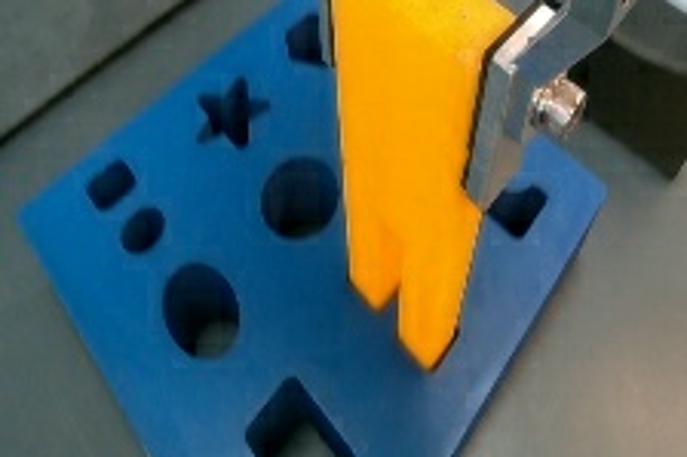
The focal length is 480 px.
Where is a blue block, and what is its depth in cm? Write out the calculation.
Location: (216, 210)
Edges: (82, 162), (474, 420)
Size in pixels = sqrt((474 - 82)^2 + (420 - 162)^2) = 469 px
True size ≈ 23.0 cm
Distance from the camera = focal length * true size / size in pixels = 480 * 23.0 / 469 = 23.5 cm
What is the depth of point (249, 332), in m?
0.22
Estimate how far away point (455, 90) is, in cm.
11.5
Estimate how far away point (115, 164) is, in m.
0.27
